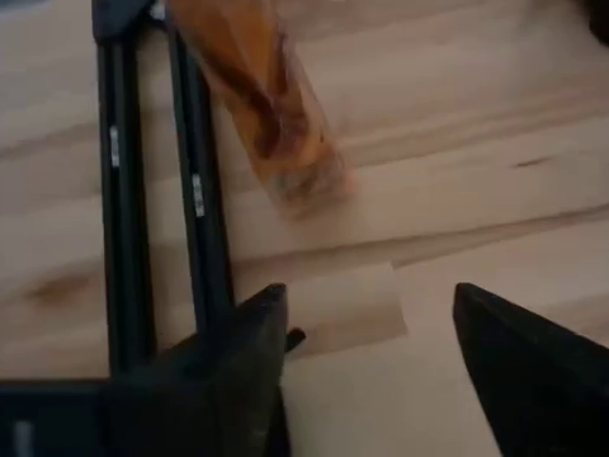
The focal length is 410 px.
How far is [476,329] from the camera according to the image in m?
0.088

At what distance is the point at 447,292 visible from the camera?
24.7cm

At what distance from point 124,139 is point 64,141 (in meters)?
0.046

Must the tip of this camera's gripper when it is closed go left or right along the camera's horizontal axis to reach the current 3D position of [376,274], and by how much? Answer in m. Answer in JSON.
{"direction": "right", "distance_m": 0.026}

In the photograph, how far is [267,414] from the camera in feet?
0.290

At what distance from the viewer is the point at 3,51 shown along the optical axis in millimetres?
332

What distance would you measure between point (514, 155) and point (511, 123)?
0.024 m

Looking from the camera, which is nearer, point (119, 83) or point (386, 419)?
point (386, 419)

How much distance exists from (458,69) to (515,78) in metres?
0.041

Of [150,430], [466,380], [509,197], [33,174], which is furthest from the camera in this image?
[33,174]

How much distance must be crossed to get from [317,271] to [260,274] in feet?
0.120

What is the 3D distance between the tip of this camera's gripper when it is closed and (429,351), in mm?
152

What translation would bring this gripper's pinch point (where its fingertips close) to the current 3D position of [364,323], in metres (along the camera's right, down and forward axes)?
(0.018, 0.037, 0.141)

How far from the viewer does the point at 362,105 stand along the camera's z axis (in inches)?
11.48

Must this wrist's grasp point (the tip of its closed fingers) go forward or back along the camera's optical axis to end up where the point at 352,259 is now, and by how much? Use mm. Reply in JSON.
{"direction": "forward", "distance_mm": 153}

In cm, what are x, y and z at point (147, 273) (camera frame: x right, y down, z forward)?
(-9.6, 2.8, 26.2)

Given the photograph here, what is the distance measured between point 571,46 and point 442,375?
0.252 meters

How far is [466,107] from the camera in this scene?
0.281m

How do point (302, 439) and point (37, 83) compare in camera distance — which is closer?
point (302, 439)

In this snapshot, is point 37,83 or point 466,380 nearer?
point 466,380

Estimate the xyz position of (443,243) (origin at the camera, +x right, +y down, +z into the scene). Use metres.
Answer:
(0.089, 0.009, 0.256)

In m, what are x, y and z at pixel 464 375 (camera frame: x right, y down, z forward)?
(0.094, 0.086, 0.232)

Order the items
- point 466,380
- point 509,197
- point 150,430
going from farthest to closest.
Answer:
point 509,197, point 466,380, point 150,430

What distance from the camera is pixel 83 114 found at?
30.1 centimetres

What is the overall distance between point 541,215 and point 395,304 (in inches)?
4.37

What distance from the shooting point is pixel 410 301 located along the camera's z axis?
0.816ft

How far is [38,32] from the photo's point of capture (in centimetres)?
32.7
